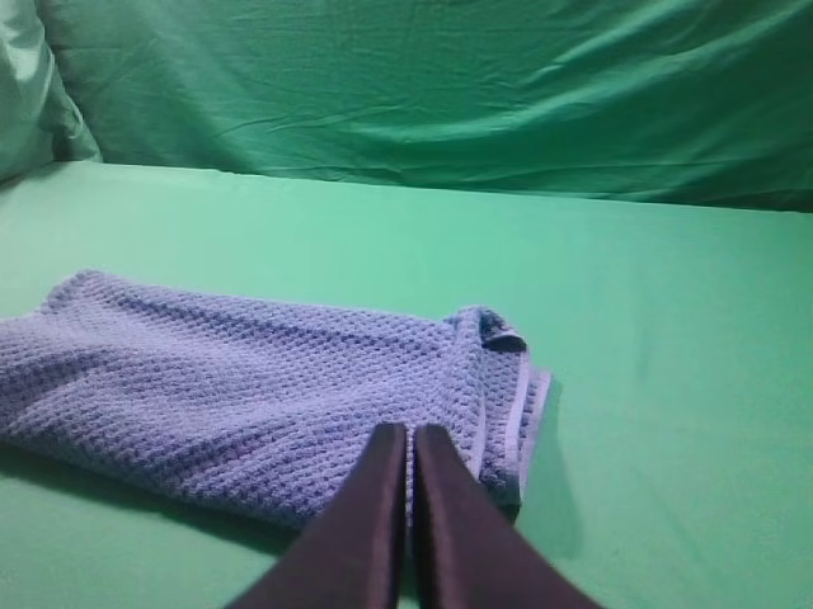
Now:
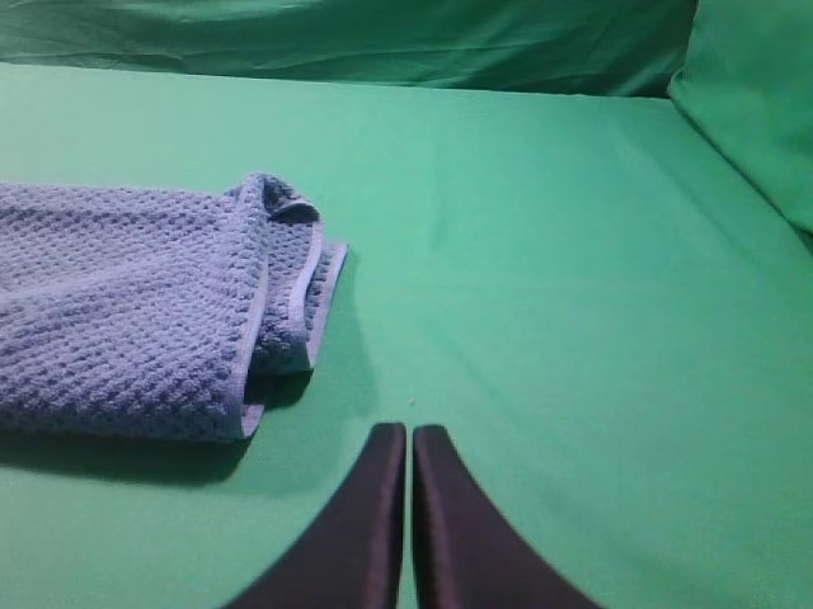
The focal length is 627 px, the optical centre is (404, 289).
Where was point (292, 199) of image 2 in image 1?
[503, 330]
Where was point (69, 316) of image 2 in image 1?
[328, 433]
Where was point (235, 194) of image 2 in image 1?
[454, 323]
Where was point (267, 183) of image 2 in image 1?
[482, 316]
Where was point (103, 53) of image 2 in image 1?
[337, 167]
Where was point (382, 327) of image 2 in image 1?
[586, 466]
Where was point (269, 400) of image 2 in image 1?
hidden
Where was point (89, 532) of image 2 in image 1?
out of view
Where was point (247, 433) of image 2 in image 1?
hidden
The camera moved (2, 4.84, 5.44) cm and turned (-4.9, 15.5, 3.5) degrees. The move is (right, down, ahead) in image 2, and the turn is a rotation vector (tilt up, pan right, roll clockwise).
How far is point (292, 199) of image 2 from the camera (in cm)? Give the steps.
Match in image 1: (503, 330)
Lens distortion: small
Without the rotation = (503, 330) rotated by (4.9, -15.5, -3.5) degrees = (333, 275)
Parallax in y = 275 − 199 = 76 px
Pixels from centre = 275 − 289 = -14 px
Depth = (focal length × move down − pixels from centre × move ahead) / parallax = (627 × 4.84 − (-14) × 5.44) / 76 = (3034.68 − (-76.16)) / 76 = 3110.84 / 76 = 40.9 cm
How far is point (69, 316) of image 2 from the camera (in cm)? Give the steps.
Match in image 1: (328, 433)
Lens distortion: small
Without the rotation = (328, 433) rotated by (4.9, -15.5, -3.5) degrees = (156, 395)
Parallax in x = 156 − 69 = 87 px
Pixels from centre = 156 − 404 = -248 px
Depth = (focal length × move right − pixels from centre × move ahead) / parallax = (627 × 2 − (-248) × 5.44) / 87 = (1254 − (-1349.12)) / 87 = 2603.12 / 87 = 29.9 cm
